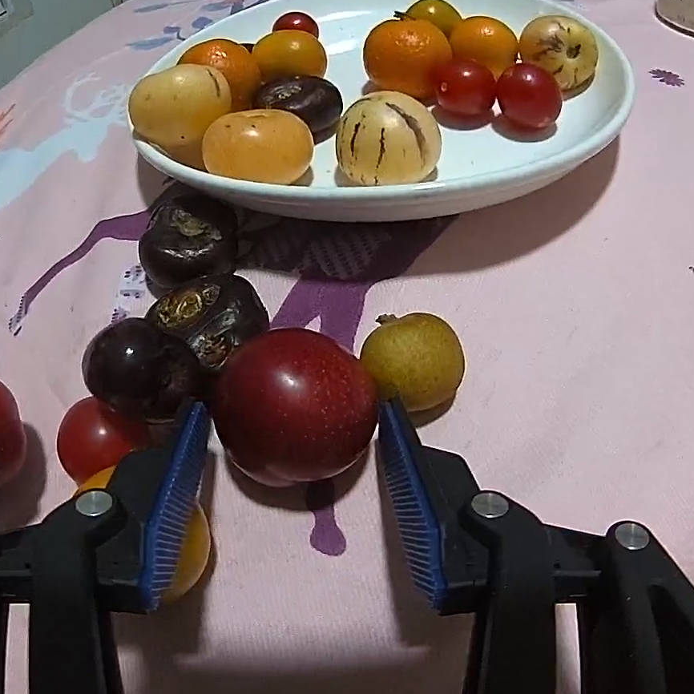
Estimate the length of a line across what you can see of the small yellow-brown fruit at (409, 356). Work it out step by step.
Actual size ≈ 2.8 cm
Opposite edges: (369, 335), (460, 383)
Size in pixels = √((460 − 369)² + (383 − 335)²) = 103 px
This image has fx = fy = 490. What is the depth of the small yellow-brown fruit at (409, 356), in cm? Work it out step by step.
Distance from the camera = focal length × actual size / size in pixels = 490 × 2.8 / 103 = 13.3 cm
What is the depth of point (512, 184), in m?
0.14
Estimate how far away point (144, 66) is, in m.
0.36
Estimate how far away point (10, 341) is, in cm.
18.8
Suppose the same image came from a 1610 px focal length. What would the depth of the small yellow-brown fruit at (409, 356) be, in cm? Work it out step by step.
Distance from the camera = focal length × actual size / size in pixels = 1610 × 2.8 / 103 = 43.8 cm
